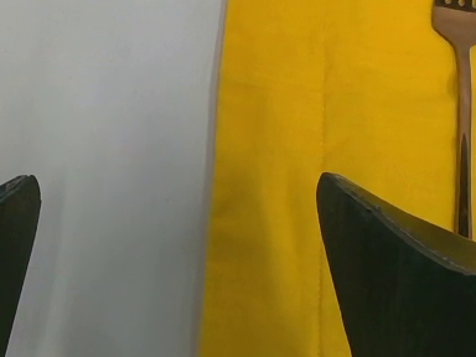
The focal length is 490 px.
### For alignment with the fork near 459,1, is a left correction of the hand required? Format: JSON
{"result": false}

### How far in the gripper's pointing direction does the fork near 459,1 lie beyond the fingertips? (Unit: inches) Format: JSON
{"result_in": 4.2}

